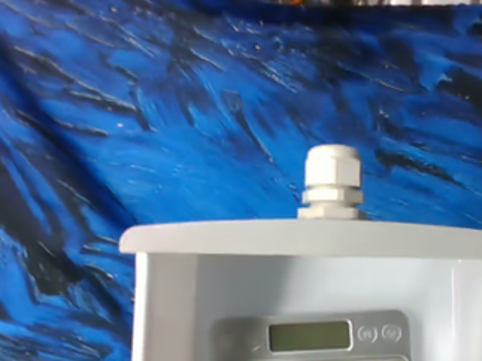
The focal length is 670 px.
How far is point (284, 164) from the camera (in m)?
0.469
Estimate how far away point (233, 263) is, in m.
0.358
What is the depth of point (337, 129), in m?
0.469
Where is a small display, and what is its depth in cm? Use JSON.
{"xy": [309, 336], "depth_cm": 35.3}
